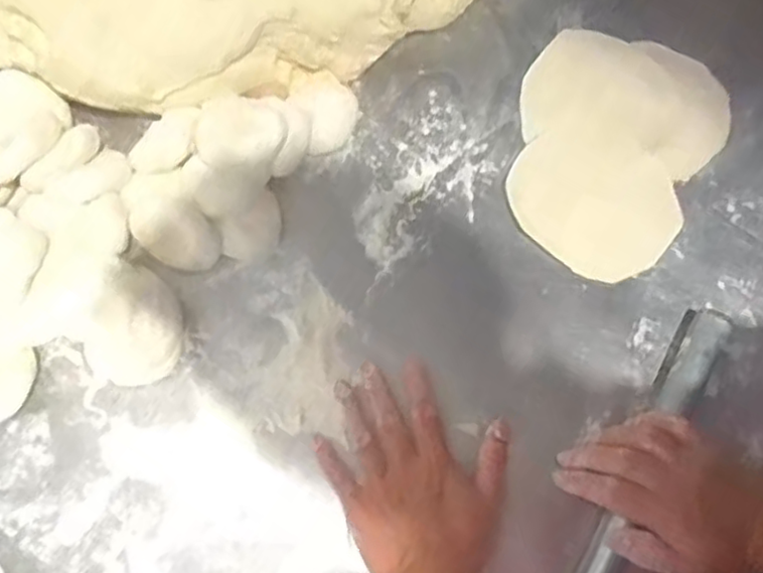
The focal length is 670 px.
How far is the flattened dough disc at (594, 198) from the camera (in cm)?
53.6
